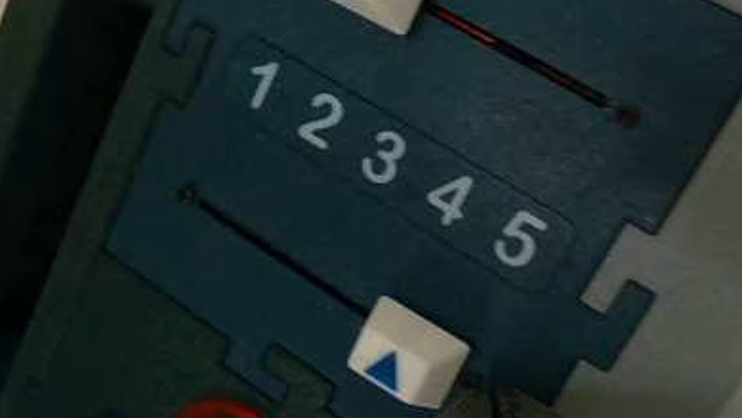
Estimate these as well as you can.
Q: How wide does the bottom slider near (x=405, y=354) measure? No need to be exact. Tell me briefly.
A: Around 2 centimetres across.
